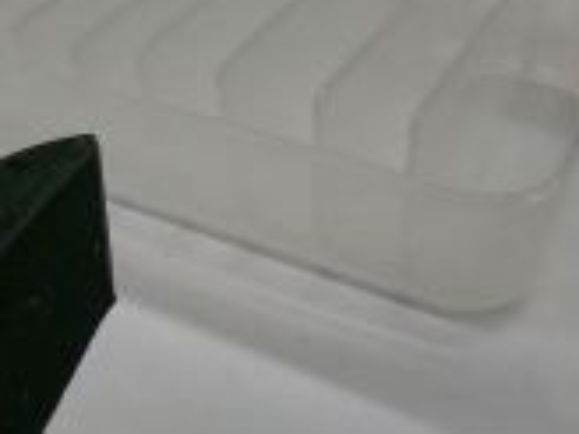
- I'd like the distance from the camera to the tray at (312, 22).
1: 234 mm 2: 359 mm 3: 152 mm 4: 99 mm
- 1
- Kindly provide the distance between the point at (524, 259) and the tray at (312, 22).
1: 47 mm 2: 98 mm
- 2
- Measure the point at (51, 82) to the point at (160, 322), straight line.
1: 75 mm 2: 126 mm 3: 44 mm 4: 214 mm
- 1
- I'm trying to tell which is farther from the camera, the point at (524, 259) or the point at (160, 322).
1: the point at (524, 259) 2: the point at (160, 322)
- 2
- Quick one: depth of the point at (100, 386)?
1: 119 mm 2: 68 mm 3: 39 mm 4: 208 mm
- 4
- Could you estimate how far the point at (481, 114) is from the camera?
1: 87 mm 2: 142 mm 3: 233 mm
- 3
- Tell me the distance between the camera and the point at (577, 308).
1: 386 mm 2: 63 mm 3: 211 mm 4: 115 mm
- 3
